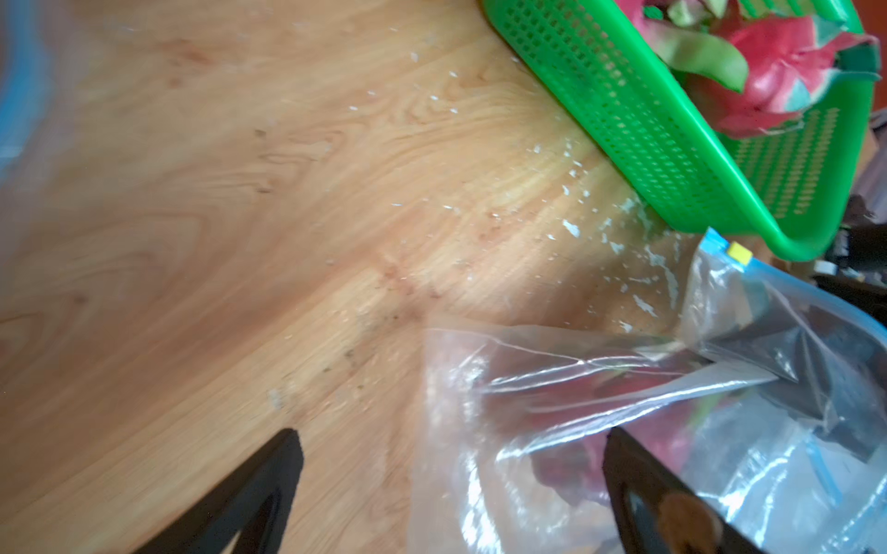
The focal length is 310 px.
**In this picture, how far from the camera is the green perforated tray @ (768, 187)?**
308mm

**how much left or right till im lined up with the green perforated tray @ (768, 187)**
Right 318mm

